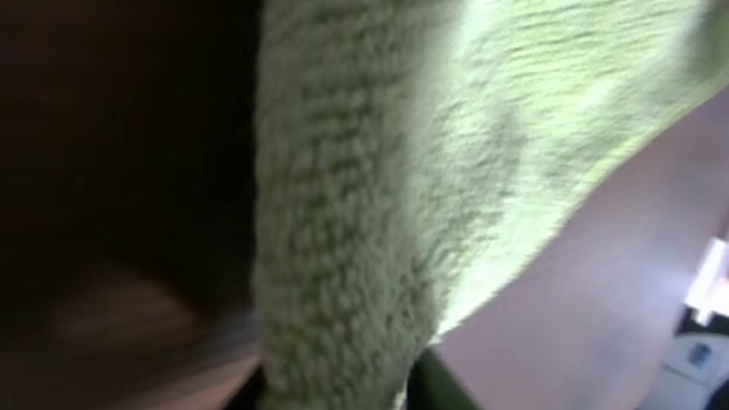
[INFO] the green cloth located at 500,25 vertical displacement from fingertip boresight, wrist camera: Up: 5.1 cm
[INFO] fingertip-to-green cloth located at 500,25 lateral offset: Right: 3.6 cm
[INFO] the green cloth located at 500,25 approach depth from the gripper tips: 5.5 cm
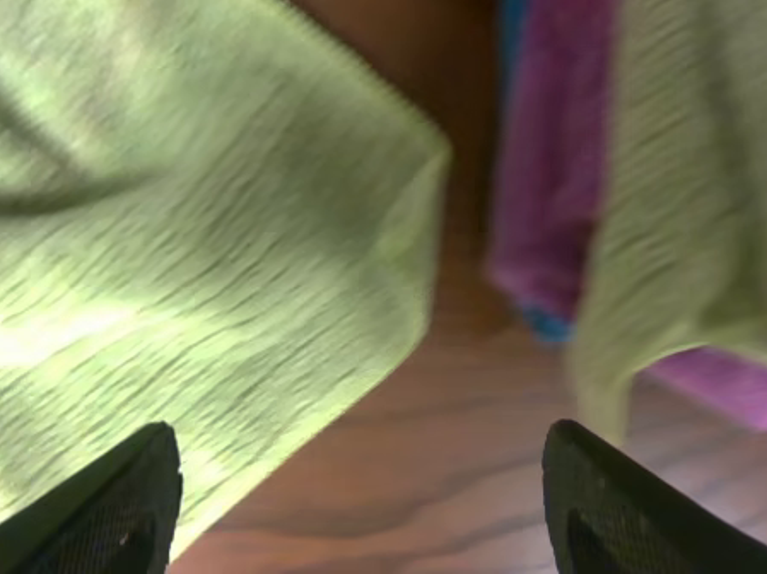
[INFO] the purple cloth located at 550,178 vertical displacement from fingertip boresight, wrist camera: Up: 2.5 cm
[INFO] fingertip-to-green cloth located at 128,175 lateral offset: Left: 6.1 cm
[INFO] the green cloth located at 128,175 approach depth from the gripper tips: 7.3 cm
